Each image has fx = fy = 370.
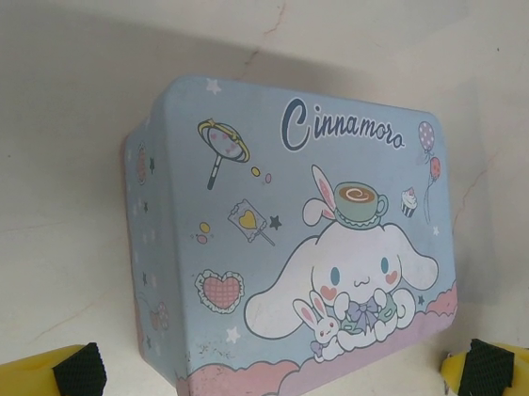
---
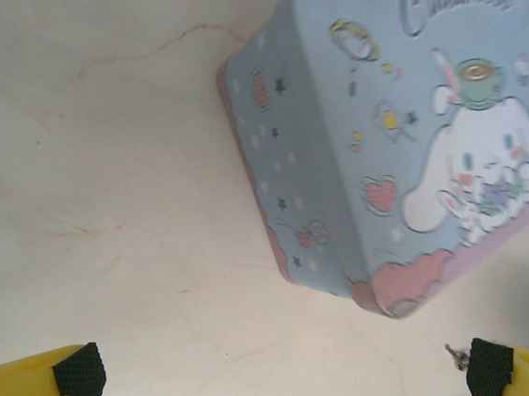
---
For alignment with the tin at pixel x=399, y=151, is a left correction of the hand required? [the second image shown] no
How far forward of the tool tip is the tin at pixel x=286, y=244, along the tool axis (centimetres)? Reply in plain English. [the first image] About 6.1 cm along the axis.
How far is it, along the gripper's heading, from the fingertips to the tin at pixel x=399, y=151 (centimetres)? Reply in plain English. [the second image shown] 7.1 cm along the approach axis.
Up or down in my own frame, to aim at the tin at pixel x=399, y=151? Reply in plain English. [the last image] Up.
